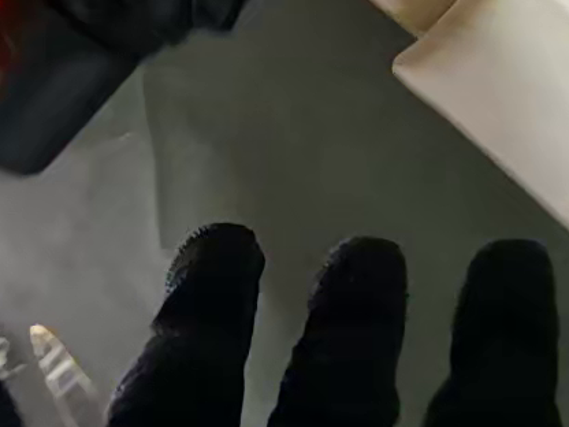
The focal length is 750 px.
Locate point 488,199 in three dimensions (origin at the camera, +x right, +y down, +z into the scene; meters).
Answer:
(0.182, -0.013, 0.670)

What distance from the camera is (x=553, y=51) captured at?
67.1cm

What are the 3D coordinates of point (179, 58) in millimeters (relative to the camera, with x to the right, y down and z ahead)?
(-109, -161, 767)

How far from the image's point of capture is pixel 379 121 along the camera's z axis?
0.708 meters

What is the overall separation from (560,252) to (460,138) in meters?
0.133

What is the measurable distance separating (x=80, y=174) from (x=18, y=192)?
8.2cm

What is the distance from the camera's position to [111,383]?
0.738 metres

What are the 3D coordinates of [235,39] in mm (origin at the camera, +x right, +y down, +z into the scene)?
(-50, -179, 759)

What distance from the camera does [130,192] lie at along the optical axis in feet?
2.485

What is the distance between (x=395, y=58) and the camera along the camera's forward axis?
2.370 feet

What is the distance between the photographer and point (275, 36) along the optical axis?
75.1 cm

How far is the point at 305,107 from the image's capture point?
72.5 cm

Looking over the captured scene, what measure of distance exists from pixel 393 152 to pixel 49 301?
386 mm

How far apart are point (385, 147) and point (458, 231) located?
0.104 metres

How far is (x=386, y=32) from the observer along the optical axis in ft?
2.399

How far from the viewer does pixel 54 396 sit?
2.491 feet
